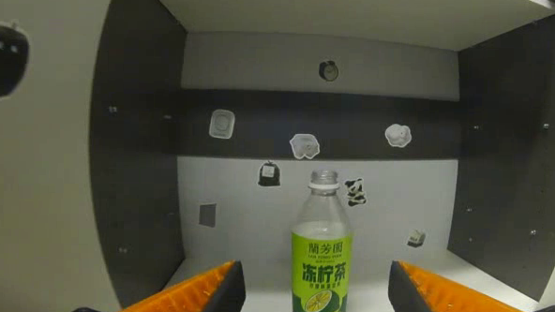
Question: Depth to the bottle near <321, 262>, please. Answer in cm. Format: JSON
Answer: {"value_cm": 26}

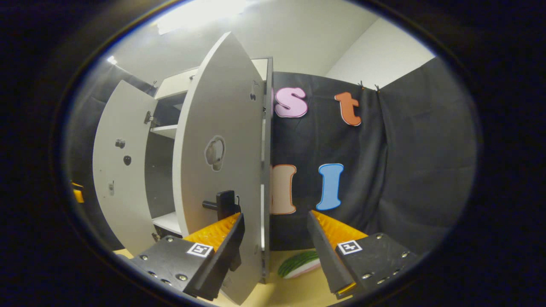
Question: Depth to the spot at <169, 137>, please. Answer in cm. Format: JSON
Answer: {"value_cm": 53}

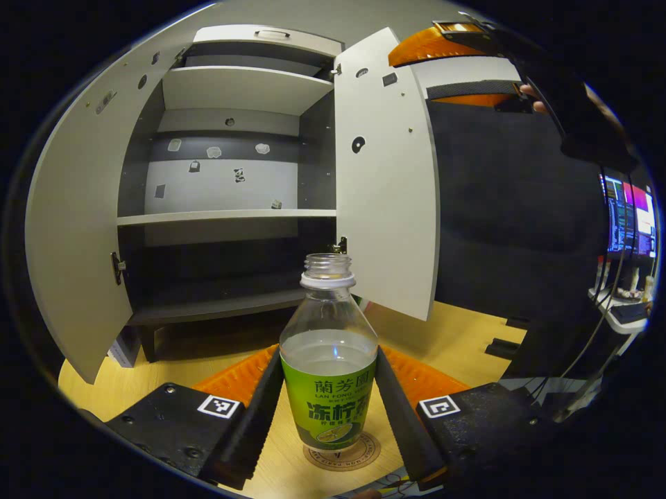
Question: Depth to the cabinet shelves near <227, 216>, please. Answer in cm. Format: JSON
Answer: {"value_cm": 35}

